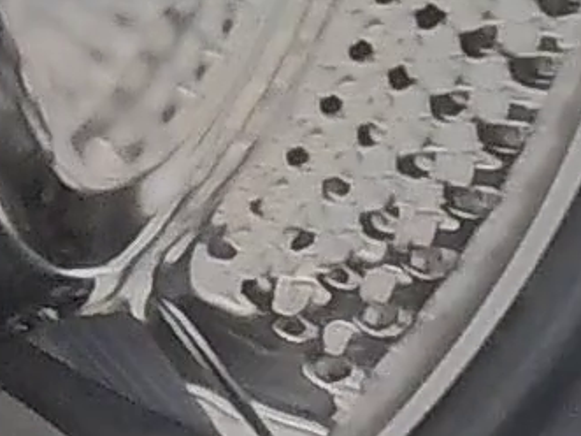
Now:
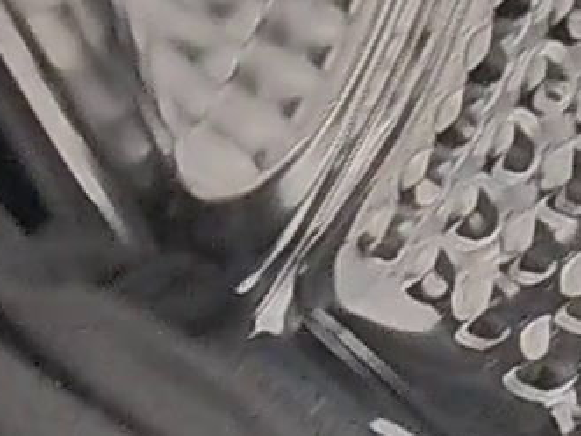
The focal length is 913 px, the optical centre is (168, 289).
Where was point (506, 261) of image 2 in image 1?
[323, 270]
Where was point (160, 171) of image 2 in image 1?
[40, 165]
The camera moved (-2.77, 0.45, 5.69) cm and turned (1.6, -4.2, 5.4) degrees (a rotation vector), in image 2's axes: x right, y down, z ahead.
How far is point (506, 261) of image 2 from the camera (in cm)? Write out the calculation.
In image 1: (323, 270)
Lens distortion: too large to triangulate
Depth by eye ≈ 31.3 cm
